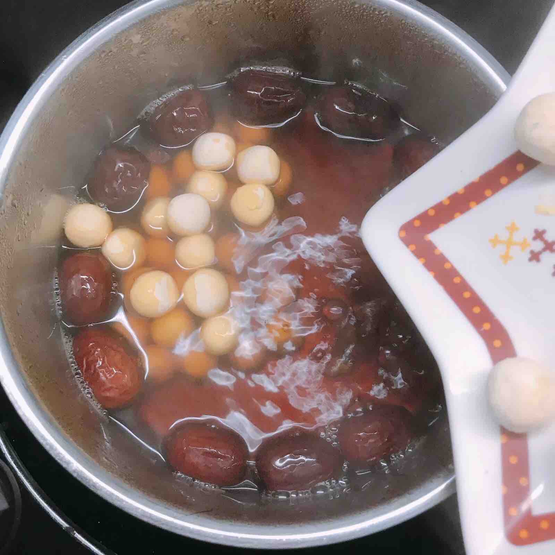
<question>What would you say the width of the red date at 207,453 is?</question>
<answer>2 cm</answer>
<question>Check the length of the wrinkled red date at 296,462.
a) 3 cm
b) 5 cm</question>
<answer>a)</answer>
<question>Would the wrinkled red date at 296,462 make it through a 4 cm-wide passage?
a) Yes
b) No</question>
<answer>a)</answer>
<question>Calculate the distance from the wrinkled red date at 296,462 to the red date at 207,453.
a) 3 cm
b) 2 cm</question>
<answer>a)</answer>
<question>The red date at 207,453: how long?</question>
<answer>3 cm</answer>
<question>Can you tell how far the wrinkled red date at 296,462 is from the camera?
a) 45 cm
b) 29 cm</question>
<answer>b)</answer>
